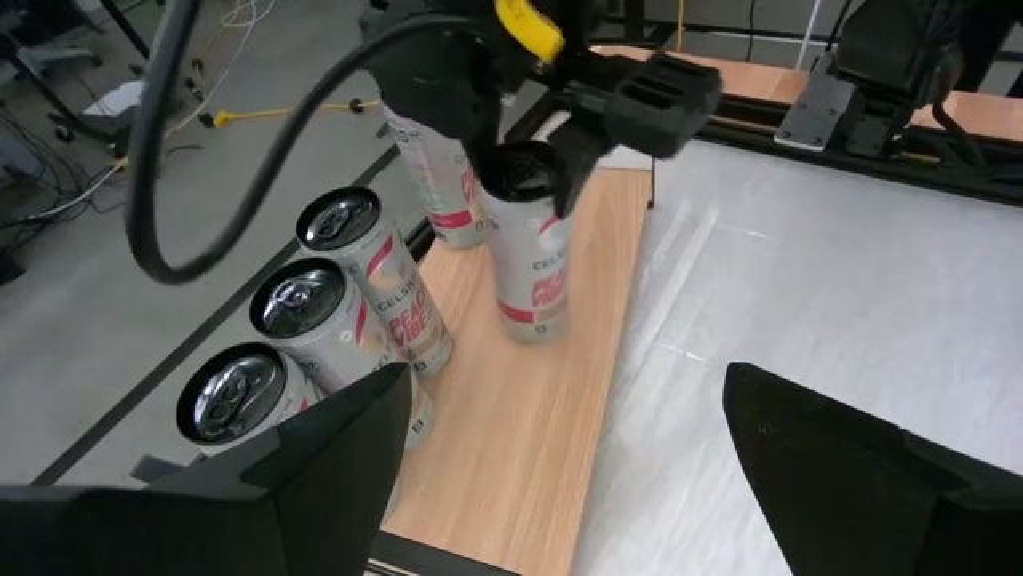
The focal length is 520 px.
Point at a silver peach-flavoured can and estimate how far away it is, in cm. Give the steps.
Pixel: (528, 242)
Endpoints: (488, 245), (567, 239)
Span in pixels = sqrt((567 - 488)**2 + (245 - 239)**2) = 79 px
Actual span ~ 5.1 cm
Distance from the camera = focal length * actual span / span in pixels = 520 * 5.1 / 79 = 33.6 cm
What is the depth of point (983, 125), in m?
0.522
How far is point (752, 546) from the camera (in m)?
0.339
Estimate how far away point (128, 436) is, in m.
1.507
